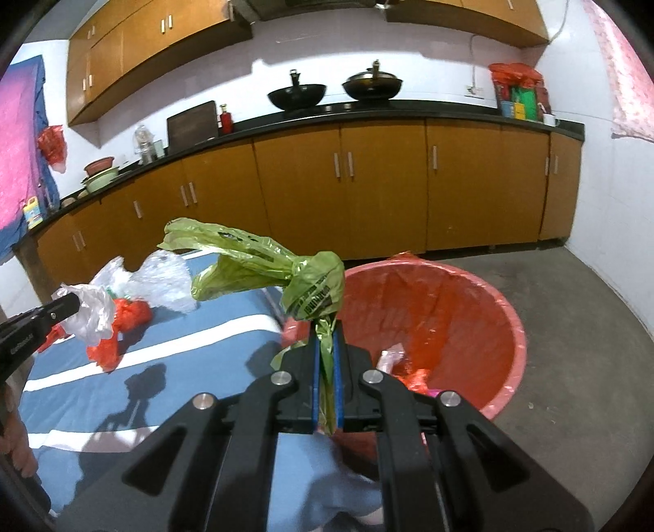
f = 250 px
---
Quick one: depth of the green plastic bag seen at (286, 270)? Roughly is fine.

12 cm

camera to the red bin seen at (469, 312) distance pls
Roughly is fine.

32 cm

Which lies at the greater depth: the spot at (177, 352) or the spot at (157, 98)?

the spot at (157, 98)

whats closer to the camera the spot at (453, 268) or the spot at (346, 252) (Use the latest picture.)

the spot at (453, 268)

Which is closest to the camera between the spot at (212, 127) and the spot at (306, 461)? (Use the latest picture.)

the spot at (306, 461)

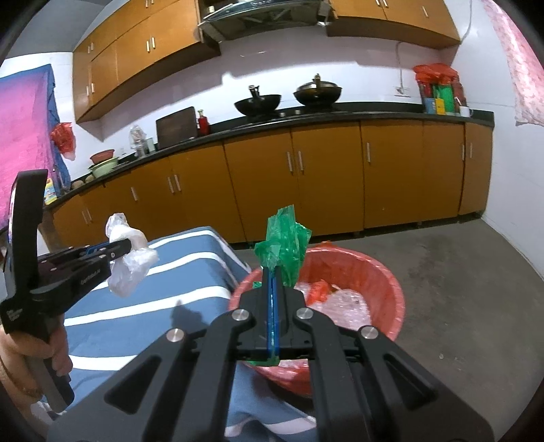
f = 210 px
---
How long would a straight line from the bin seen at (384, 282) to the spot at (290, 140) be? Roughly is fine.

91 cm

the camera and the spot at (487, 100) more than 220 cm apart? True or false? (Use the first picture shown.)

false

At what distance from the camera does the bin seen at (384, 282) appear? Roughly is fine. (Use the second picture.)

31 cm

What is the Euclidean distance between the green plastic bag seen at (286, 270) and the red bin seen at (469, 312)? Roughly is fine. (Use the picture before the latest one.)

31 cm

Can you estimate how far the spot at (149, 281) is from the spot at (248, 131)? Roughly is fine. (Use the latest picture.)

90 cm

